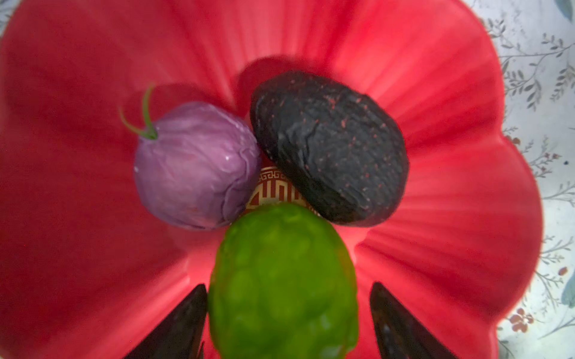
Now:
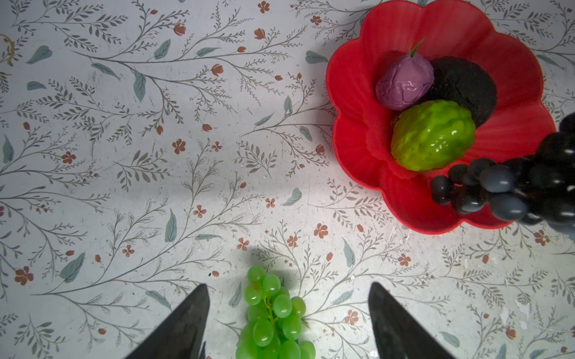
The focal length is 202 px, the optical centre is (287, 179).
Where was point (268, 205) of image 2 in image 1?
out of view
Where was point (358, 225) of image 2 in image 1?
out of view
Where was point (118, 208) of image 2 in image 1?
out of view
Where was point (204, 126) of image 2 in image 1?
out of view
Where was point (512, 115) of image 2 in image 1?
[449, 160]
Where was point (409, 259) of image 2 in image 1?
out of view
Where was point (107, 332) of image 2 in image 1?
out of view
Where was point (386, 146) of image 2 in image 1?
hidden
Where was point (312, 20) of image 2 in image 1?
out of view
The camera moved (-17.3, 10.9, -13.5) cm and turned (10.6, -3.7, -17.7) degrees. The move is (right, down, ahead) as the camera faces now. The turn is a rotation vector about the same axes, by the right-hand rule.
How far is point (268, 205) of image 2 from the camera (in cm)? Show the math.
Same point in image 1: out of view, so can't triangulate
Estimated depth ≈ 24.3 cm
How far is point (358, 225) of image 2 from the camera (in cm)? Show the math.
Same point in image 1: out of view, so can't triangulate
Estimated depth ≈ 24.4 cm
